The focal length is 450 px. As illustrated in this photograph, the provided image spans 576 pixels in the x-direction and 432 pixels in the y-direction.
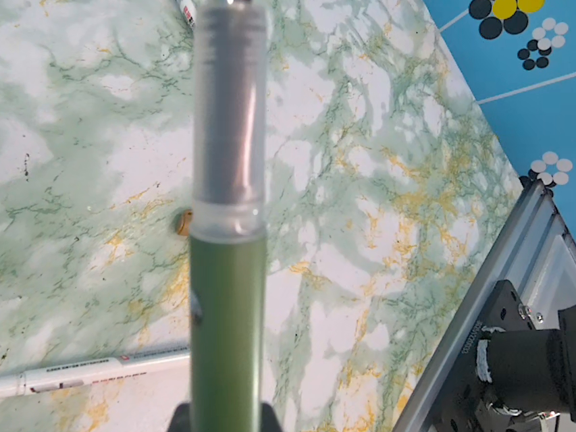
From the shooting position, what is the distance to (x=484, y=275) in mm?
523

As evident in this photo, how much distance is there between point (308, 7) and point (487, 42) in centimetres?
32.2

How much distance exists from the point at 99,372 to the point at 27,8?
20.0 cm

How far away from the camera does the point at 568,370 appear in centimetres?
39.9

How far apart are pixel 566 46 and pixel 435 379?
427 mm

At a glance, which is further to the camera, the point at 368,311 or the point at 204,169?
the point at 368,311

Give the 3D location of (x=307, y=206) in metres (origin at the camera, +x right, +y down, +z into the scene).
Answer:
(0.013, -0.010, 0.366)

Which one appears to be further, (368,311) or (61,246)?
(368,311)

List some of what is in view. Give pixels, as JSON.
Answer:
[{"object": "green pen", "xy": [225, 324]}]

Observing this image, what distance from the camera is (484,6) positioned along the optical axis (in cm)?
62.2

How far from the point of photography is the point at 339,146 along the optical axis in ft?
1.35

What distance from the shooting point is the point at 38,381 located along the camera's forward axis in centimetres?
20.4

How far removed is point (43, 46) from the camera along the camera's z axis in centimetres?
24.4

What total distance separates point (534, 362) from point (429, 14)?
15.69 inches

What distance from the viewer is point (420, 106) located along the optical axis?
0.52m

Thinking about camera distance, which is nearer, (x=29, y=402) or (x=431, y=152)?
(x=29, y=402)

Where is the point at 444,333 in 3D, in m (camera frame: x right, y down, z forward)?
(0.136, 0.095, 0.450)

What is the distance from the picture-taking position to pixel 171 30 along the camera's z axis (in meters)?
0.31
